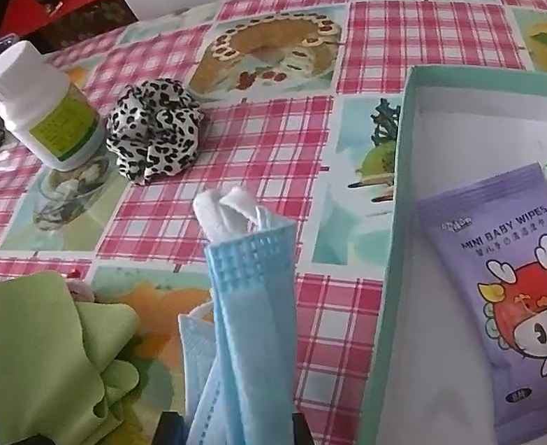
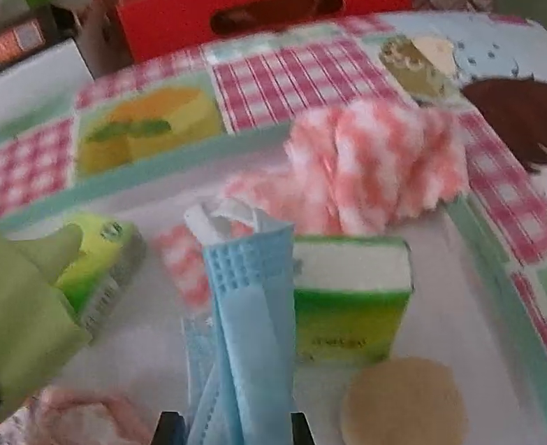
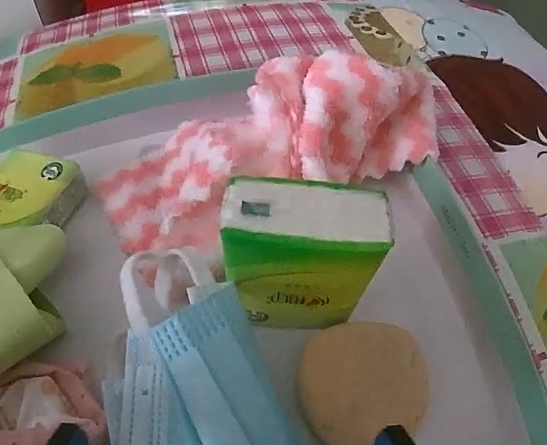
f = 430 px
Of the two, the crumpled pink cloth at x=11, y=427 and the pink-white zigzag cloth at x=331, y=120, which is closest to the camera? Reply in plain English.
It looks like the crumpled pink cloth is nearer.

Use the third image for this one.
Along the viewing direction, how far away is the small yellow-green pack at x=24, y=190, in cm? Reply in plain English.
Close to 17 centimetres.

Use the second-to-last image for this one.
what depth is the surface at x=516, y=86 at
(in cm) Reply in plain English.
About 28 centimetres from the camera.

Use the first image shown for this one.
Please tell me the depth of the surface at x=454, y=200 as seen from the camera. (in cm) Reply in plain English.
It's 17 centimetres away.

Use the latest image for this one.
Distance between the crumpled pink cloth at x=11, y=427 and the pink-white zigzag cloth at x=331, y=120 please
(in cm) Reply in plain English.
Estimated: 17 centimetres.

